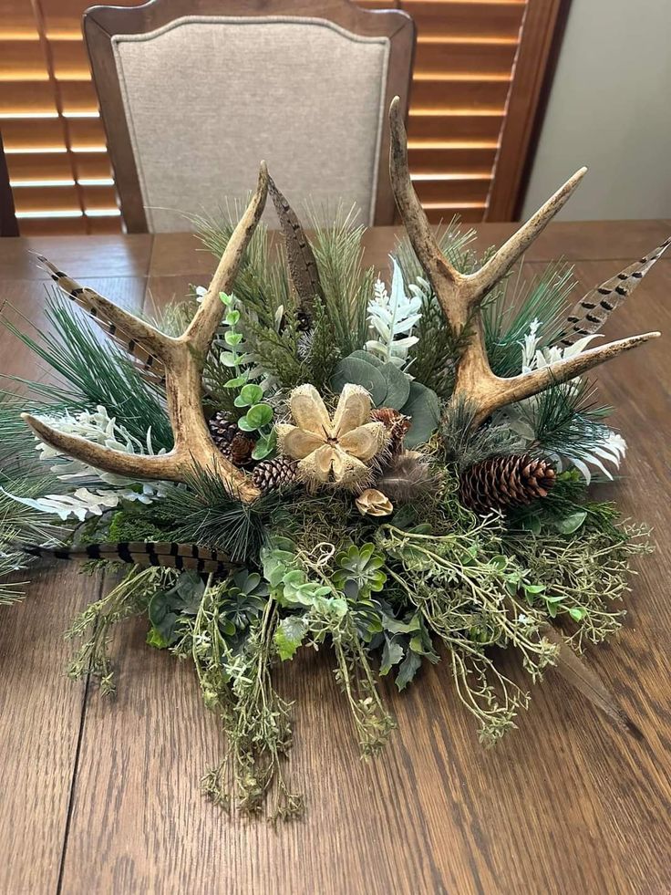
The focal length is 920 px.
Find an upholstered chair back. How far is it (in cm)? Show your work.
Location: (253, 114)
Endpoints: (103, 111), (385, 114)
Apparent size = sqrt((385 - 103)^2 + (114 - 111)^2) = 282 px
True size: about 39.5 cm
Distance from the camera = focal length * true size / apparent size = 920 * 39.5 / 282 = 128.9 cm
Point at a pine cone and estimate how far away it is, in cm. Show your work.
Location: (505, 483)
Endpoints: (459, 492), (554, 473)
Apparent size = sqrt((554 - 459)^2 + (492 - 473)^2) = 97 px
True size: about 7.9 cm
Distance from the camera = focal length * true size / apparent size = 920 * 7.9 / 97 = 74.9 cm
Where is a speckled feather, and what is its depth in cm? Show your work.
Location: (143, 556)
Endpoints: (21, 548), (232, 565)
Apparent size = sqrt((232 - 21)^2 + (565 - 548)^2) = 212 px
True size: about 16.0 cm
Distance from the camera = focal length * true size / apparent size = 920 * 16.0 / 212 = 69.4 cm
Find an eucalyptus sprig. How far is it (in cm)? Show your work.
Location: (243, 387)
Endpoints: (221, 292), (265, 456)
Apparent size = sqrt((265 - 221)^2 + (456 - 292)^2) = 170 px
True size: about 13.8 cm
Distance from the camera = focal length * true size / apparent size = 920 * 13.8 / 170 = 74.7 cm
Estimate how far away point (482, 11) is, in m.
1.800
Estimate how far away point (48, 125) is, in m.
1.802
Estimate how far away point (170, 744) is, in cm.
70.8
